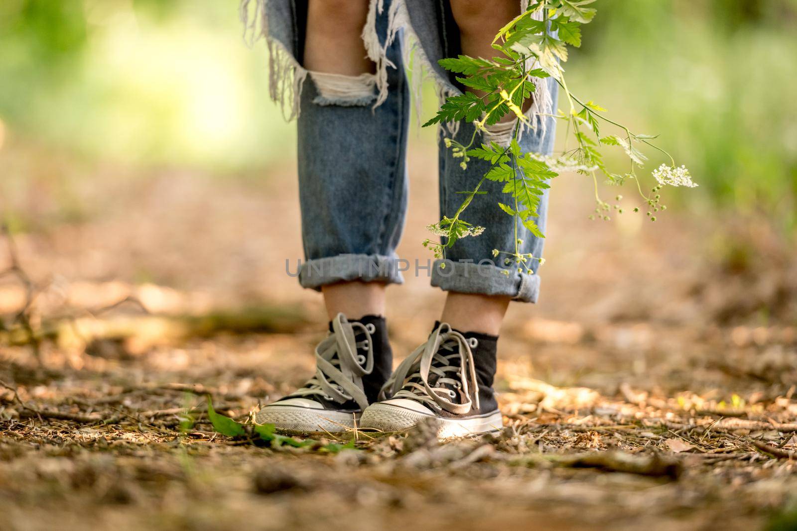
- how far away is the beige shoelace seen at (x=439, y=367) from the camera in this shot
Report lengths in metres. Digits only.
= 1.6
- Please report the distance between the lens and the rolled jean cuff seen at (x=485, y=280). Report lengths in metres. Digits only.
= 1.6
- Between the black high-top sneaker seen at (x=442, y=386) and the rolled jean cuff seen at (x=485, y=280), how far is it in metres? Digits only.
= 0.2
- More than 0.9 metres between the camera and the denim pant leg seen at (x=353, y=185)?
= Yes.
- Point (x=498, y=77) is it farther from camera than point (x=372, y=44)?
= No.
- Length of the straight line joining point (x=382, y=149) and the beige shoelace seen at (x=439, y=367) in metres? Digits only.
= 0.4
